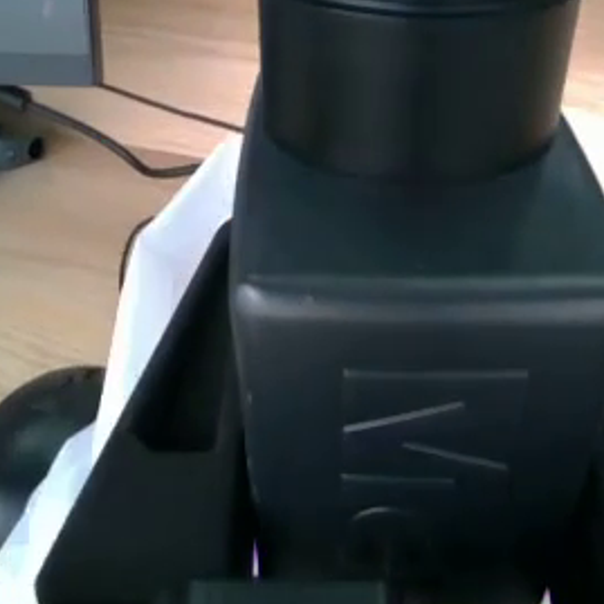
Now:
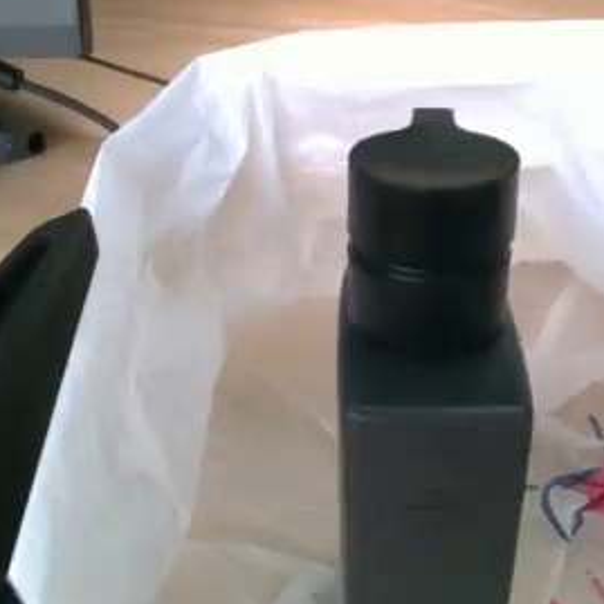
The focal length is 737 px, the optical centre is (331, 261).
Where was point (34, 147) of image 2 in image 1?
[35, 152]
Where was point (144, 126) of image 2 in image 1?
[184, 220]
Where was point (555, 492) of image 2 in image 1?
hidden
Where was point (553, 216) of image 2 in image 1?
hidden
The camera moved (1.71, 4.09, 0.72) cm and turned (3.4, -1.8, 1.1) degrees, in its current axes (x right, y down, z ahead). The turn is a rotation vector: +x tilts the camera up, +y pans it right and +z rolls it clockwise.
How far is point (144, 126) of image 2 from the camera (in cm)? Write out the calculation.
In image 1: (184, 220)
Lens distortion: small
Without the rotation = (184, 220) rotated by (-3.4, 1.8, -1.1) degrees = (208, 266)
Shift in y = 266 - 126 = 140 px
Pixels from centre = 266 - 261 = 5 px
Depth = (focal length * move down - pixels from centre * move ahead) / shift = (737 * 4.09 - 5 * 0.72) / 140 = (3014.33 - 3.6) / 140 = 3010.73 / 140 = 21.5 cm
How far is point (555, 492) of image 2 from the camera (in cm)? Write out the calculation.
In image 1: hidden, so can't triangulate
Estimated depth ≈ 23.9 cm
